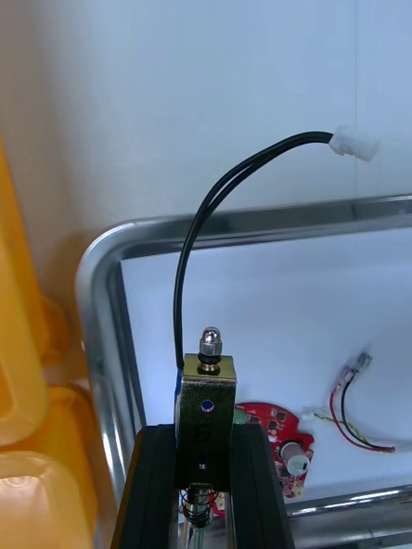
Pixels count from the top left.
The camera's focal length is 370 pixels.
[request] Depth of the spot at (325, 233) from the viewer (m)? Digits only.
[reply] 0.228
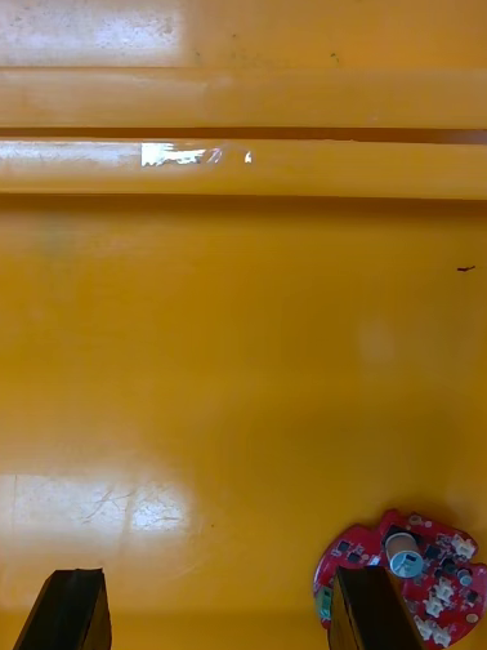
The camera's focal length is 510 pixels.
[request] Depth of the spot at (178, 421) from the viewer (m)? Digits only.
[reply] 0.240
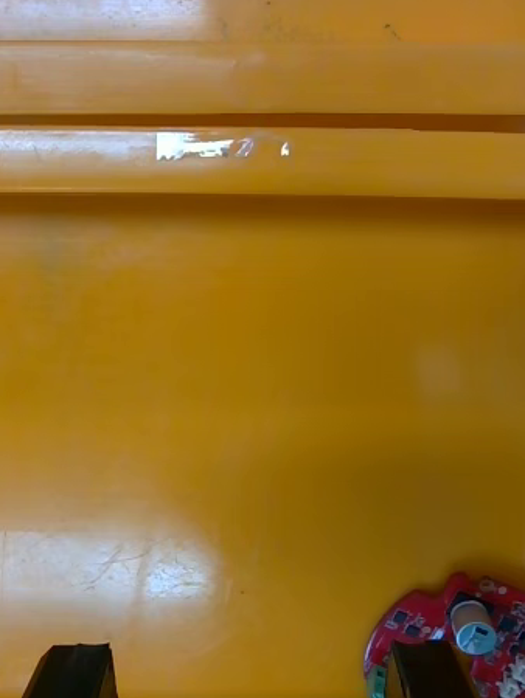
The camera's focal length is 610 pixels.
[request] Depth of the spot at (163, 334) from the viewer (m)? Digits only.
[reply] 0.224
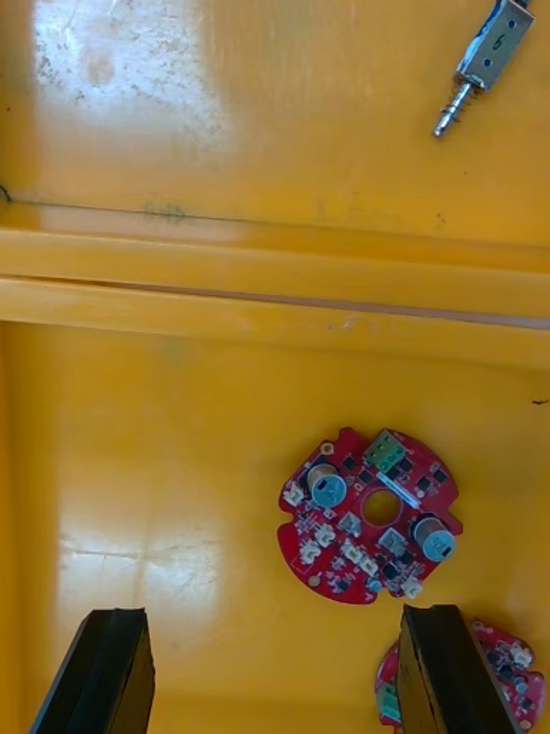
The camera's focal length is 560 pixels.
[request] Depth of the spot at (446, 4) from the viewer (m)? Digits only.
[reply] 0.218
